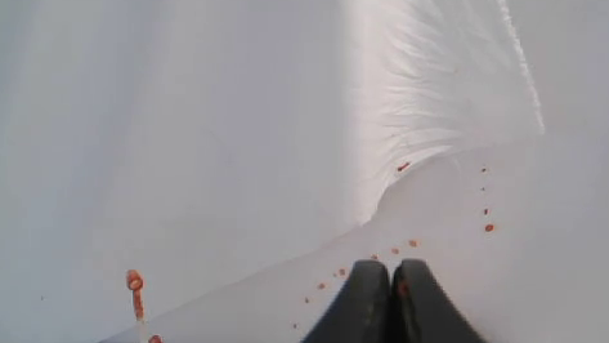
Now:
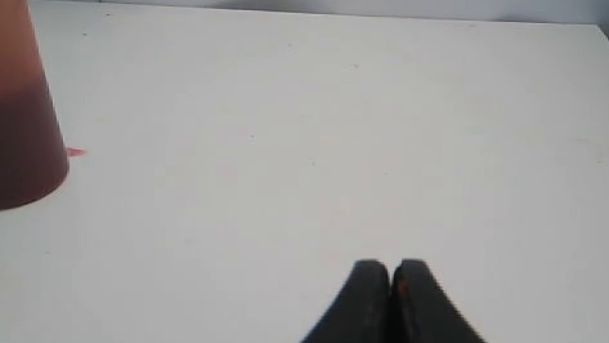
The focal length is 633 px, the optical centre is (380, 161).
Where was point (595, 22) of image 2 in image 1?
out of view
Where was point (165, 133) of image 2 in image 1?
out of view
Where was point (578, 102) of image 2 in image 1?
out of view
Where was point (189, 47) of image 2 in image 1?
out of view
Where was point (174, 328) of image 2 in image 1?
out of view
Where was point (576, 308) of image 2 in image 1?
out of view
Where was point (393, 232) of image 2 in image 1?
out of view
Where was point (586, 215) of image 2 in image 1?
out of view
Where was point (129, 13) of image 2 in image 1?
out of view
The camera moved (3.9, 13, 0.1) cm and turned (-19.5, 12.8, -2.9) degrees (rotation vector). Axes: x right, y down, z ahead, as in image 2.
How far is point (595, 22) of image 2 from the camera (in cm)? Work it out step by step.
Match in image 1: out of view, so can't triangulate
Depth by eye ~ 70.9 cm
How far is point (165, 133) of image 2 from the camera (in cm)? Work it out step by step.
Match in image 1: out of view, so can't triangulate
Depth by eye ~ 48.8 cm
